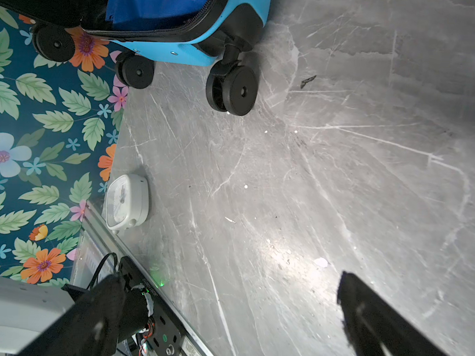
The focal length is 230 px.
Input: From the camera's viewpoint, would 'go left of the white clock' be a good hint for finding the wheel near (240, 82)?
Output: no
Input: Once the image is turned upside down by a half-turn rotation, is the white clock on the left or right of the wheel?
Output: right
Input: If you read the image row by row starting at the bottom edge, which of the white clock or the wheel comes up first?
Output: the white clock
